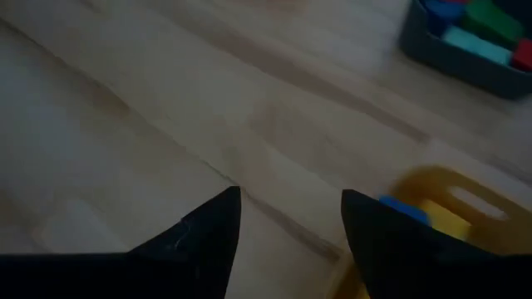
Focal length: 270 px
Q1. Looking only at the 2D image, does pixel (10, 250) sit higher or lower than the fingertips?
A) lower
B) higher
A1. A)

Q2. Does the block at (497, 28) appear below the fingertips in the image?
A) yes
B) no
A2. B)

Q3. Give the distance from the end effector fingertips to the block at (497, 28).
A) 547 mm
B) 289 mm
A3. B)

